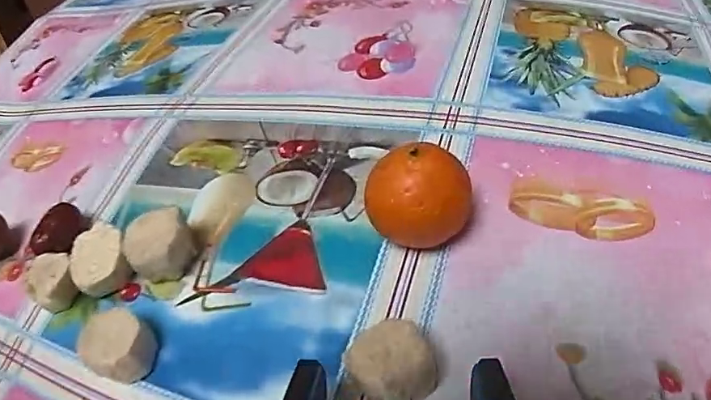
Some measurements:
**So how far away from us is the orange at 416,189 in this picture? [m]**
0.144

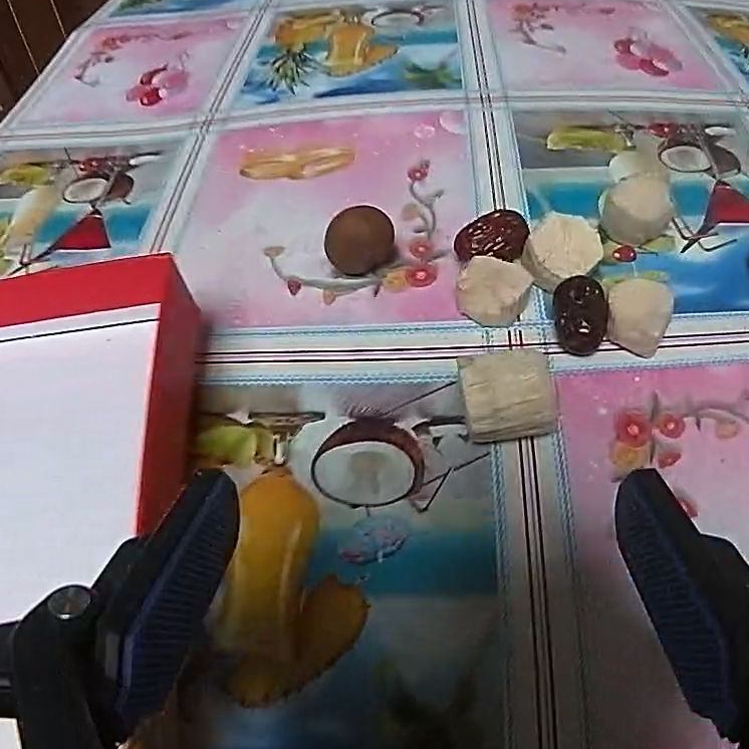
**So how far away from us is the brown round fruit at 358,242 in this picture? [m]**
0.215

